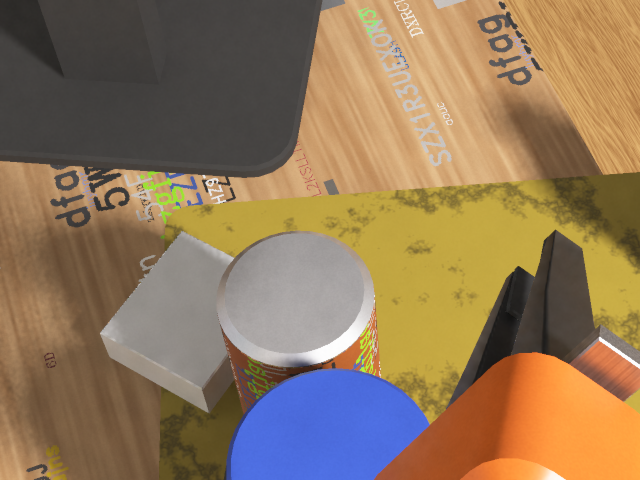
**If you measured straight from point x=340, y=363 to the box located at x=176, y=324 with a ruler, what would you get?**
13.8 cm.

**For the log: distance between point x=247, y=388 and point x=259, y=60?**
25.6 cm.

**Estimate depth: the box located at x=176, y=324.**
68.6 cm.

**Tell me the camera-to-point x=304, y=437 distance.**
52.1 cm.

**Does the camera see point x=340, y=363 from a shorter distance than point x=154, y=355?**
Yes.

